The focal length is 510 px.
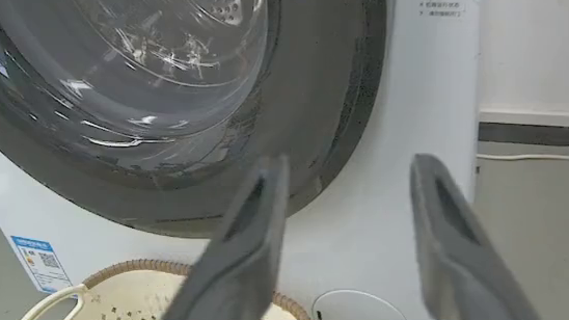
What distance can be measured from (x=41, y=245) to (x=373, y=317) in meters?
0.455

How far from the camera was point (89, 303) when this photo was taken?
62.1cm

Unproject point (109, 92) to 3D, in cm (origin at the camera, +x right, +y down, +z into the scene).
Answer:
(-18.1, -7.0, 54.8)

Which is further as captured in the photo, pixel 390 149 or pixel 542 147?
pixel 542 147

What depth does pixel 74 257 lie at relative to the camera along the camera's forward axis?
0.706 metres

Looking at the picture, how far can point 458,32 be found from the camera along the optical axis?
1.161 ft

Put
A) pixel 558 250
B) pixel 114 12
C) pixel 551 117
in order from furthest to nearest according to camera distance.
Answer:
pixel 551 117 > pixel 558 250 > pixel 114 12

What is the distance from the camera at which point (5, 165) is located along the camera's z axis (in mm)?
641

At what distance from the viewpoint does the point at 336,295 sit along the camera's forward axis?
563mm

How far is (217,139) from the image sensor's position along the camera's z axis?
1.491ft

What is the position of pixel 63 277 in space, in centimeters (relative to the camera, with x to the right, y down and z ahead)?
(-30.5, 16.4, 74.6)

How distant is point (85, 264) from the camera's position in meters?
0.706

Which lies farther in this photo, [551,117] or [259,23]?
[551,117]

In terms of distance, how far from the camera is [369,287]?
1.763 feet

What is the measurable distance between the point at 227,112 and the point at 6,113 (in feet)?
0.775

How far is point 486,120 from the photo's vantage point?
0.948 metres

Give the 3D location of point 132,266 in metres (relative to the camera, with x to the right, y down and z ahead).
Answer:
(-0.178, 0.126, 0.628)

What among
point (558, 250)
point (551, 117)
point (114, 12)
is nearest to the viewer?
point (114, 12)

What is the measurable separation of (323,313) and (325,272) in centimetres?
6.7

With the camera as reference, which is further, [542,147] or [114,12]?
[542,147]

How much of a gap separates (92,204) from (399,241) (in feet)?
1.033

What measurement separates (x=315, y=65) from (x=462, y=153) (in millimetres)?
145

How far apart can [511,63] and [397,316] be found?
0.552 meters
